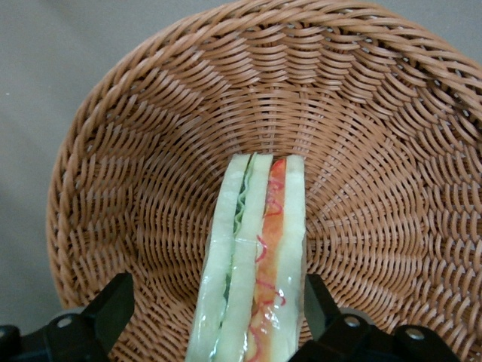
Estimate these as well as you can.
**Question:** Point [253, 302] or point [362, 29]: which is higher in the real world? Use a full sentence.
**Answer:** Of point [253, 302] and point [362, 29], point [253, 302] is higher.

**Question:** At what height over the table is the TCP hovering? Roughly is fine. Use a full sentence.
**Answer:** To bring its tips level with the table, the hand must descend 7 centimeters.

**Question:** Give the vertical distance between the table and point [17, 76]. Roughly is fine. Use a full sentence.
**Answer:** Point [17, 76] is 0 centimeters above the table.

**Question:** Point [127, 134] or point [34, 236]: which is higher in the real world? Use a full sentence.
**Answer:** Of point [127, 134] and point [34, 236], point [127, 134] is higher.

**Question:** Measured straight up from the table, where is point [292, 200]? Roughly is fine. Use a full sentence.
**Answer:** Relative to the table, the height of point [292, 200] is 6 centimeters.

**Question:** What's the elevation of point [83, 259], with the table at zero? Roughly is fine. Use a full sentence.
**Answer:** Point [83, 259] is 4 centimeters above the table.

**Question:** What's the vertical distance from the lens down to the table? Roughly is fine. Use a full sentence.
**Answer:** The lens's height over the table is 22 centimeters.

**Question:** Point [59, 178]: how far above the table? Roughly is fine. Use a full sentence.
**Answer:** Measured up from the table, point [59, 178] is at 5 centimeters.

